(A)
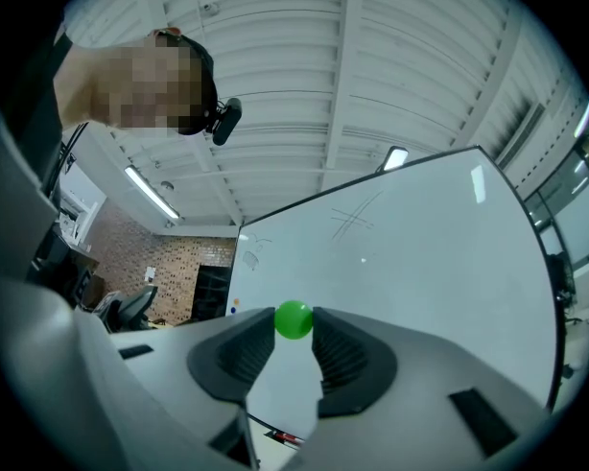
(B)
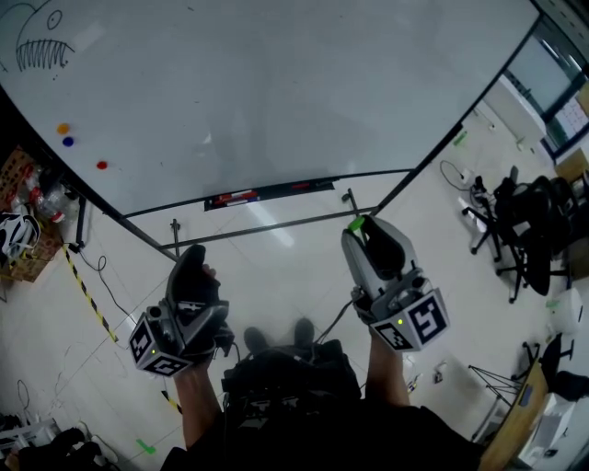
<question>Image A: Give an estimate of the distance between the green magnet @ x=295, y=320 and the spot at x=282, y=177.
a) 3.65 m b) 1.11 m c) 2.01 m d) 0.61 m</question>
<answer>c) 2.01 m</answer>
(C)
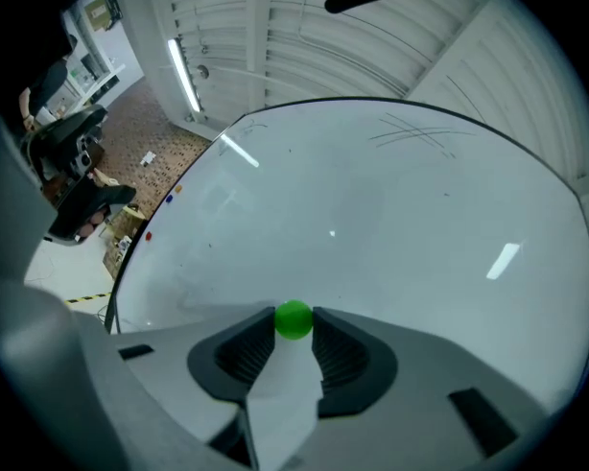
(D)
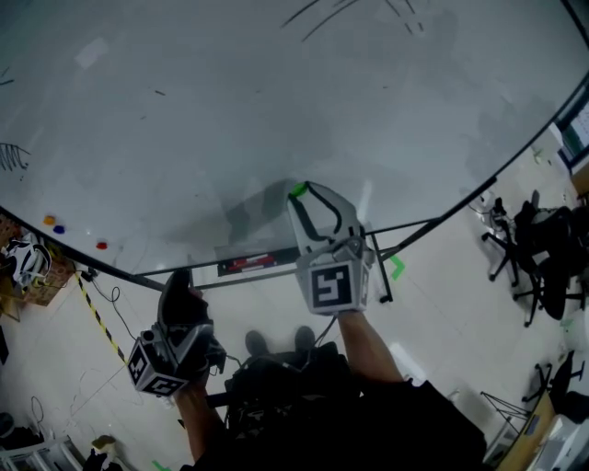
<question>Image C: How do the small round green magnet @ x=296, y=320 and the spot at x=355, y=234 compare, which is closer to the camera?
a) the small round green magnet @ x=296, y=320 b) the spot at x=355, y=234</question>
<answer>a) the small round green magnet @ x=296, y=320</answer>
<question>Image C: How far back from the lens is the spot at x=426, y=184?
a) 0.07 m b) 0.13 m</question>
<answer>b) 0.13 m</answer>
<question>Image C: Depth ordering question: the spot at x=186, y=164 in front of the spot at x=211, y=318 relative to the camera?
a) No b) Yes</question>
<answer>a) No</answer>
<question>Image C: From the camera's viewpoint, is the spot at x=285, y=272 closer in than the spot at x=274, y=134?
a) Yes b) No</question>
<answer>a) Yes</answer>
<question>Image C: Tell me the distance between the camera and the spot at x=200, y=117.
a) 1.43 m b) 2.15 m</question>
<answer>b) 2.15 m</answer>
